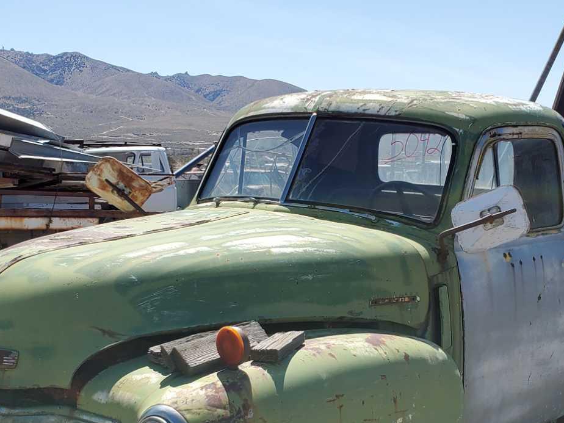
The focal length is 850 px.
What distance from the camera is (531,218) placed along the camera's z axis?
4.24m

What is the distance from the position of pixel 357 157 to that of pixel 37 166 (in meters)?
8.76

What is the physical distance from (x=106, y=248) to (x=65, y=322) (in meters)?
0.44

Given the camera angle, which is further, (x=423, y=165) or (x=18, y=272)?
(x=423, y=165)

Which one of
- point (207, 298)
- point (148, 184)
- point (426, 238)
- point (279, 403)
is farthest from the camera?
point (148, 184)

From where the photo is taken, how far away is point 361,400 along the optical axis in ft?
9.00

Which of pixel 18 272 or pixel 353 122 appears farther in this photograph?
pixel 353 122

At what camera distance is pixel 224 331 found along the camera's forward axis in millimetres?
2609

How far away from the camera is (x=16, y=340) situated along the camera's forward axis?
2.84m

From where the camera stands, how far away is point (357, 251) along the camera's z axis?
3.40 meters

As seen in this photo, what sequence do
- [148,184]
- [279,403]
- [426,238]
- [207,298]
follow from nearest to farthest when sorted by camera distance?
1. [279,403]
2. [207,298]
3. [426,238]
4. [148,184]

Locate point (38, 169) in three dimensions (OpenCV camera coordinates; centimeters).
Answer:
(-336, -56, 1197)

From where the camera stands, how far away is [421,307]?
11.6 ft

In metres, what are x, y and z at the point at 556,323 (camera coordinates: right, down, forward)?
(1.38, 0.56, 4.22)

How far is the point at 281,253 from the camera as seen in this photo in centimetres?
324

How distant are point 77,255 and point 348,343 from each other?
1030 millimetres

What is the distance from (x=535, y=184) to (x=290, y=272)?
1.73 metres

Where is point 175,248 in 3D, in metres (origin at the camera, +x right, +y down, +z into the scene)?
(-0.39, 0.14, 3.16)

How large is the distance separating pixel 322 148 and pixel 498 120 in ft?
2.75

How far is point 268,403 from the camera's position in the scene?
8.21ft

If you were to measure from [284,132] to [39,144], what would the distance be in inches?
340

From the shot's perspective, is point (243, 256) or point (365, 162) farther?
point (365, 162)

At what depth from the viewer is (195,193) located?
4.52 m
